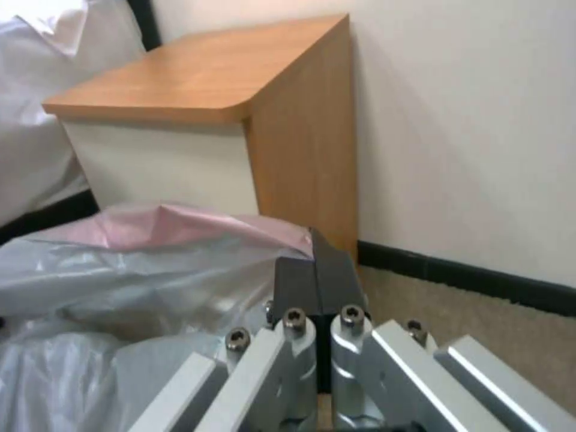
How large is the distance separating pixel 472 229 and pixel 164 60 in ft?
2.063

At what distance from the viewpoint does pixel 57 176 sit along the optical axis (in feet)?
1.732

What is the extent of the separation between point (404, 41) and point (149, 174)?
0.433 meters

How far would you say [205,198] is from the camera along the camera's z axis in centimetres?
37.3

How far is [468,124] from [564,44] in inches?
5.34

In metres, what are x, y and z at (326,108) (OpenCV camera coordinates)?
(0.063, -0.127, 0.450)

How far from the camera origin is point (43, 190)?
0.515 m

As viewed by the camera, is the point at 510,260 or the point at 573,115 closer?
the point at 573,115

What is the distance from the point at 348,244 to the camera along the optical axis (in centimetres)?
65.1

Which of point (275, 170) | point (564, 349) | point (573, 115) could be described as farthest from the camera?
point (564, 349)

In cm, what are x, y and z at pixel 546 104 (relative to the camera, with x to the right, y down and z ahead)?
(39.9, -12.9, 43.9)

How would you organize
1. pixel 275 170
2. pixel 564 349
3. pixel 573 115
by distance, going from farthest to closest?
pixel 564 349, pixel 573 115, pixel 275 170

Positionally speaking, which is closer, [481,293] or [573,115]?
[573,115]

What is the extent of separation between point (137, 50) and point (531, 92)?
2.498 feet

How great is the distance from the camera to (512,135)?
18.73 inches

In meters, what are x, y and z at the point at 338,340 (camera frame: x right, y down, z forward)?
(0.017, 0.029, 0.093)

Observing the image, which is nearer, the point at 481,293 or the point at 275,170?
the point at 275,170

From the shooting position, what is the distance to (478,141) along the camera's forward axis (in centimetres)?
50.3

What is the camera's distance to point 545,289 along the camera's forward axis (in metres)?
0.566

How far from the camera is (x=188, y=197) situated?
389 mm

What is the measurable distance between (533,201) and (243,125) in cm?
52.7

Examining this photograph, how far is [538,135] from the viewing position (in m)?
0.461

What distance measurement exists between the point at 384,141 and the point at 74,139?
0.541 metres
